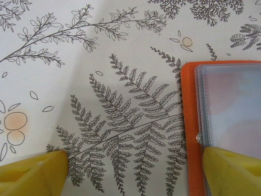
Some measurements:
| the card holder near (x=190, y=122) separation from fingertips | 4.2 centimetres |
